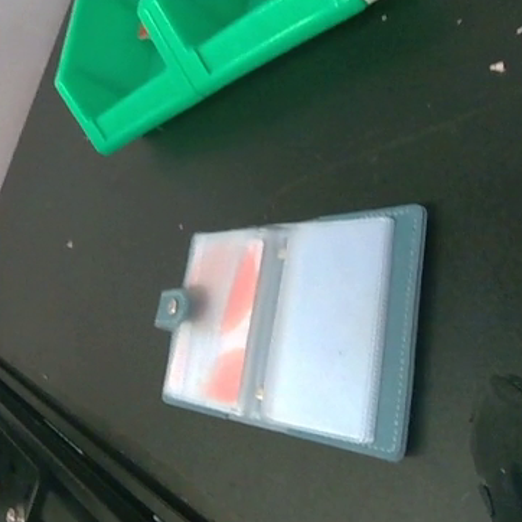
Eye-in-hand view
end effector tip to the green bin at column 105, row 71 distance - 39.8 centimeters
